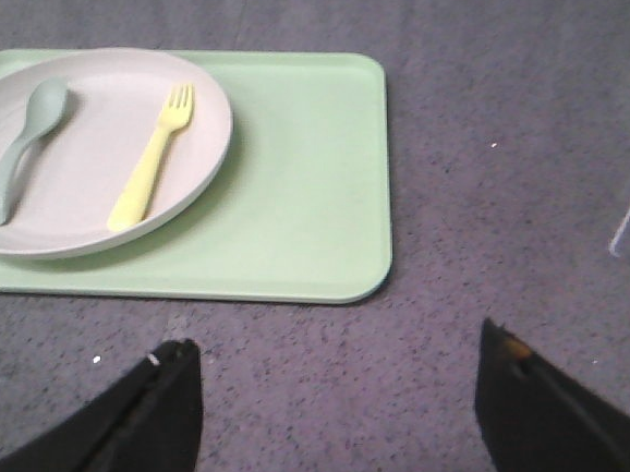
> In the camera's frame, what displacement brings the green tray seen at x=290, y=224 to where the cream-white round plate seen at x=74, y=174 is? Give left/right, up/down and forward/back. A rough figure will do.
Left by 6 inches, up by 1 inch, forward by 1 inch.
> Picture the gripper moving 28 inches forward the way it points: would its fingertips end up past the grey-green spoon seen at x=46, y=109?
Yep.
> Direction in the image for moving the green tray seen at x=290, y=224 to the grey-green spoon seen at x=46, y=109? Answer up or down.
Up.
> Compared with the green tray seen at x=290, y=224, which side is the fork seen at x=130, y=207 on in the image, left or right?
Left.
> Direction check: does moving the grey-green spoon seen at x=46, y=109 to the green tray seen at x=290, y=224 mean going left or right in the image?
Right.
